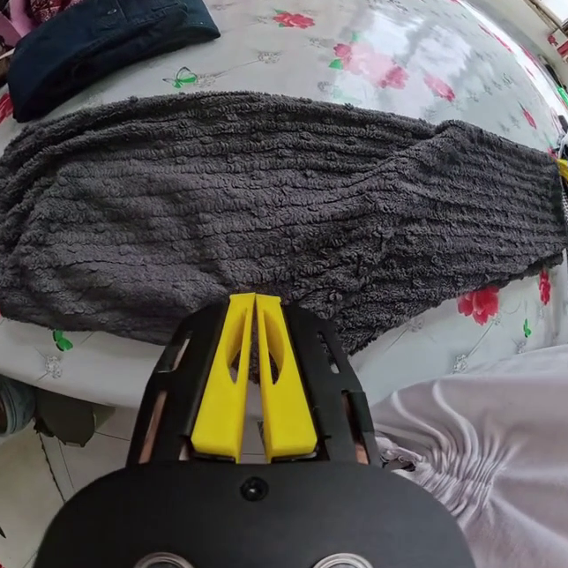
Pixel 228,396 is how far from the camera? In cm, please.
Roughly 7.0cm.

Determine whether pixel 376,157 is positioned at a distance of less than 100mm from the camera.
No

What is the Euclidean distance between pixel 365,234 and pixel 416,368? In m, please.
I get 0.161m.

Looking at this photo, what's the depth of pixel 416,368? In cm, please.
24.6cm or so.

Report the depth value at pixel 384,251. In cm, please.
I'd say 22.1cm.

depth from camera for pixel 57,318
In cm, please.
Somewhere near 17.7cm.

